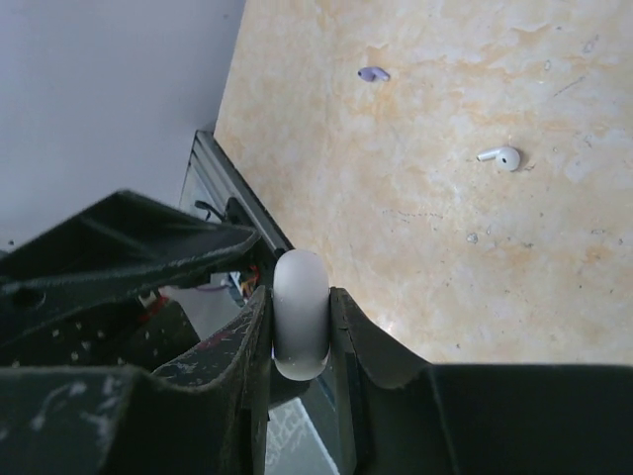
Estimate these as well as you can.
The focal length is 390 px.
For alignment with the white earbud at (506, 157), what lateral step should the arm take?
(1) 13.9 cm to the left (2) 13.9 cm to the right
2

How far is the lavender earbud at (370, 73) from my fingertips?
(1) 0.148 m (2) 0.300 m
2

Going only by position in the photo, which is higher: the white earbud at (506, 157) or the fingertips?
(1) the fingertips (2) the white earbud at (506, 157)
2

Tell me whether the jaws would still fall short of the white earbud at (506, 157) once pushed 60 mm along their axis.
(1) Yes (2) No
1

